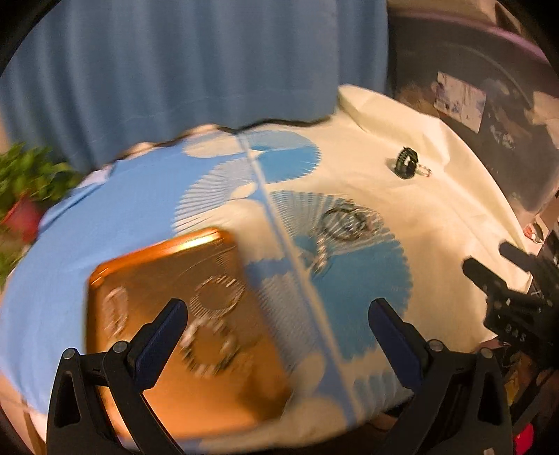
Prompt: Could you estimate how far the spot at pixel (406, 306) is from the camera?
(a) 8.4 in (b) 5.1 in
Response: (a)

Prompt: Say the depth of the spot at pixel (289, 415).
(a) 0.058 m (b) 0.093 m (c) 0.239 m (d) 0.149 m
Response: (d)

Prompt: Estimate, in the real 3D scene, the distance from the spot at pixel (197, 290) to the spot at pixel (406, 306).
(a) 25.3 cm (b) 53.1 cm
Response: (a)

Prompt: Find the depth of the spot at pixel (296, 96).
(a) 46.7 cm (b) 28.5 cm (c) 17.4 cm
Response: (a)

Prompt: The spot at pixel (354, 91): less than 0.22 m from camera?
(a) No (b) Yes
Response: (a)

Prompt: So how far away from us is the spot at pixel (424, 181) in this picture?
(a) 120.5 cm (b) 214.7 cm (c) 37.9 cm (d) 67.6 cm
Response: (c)

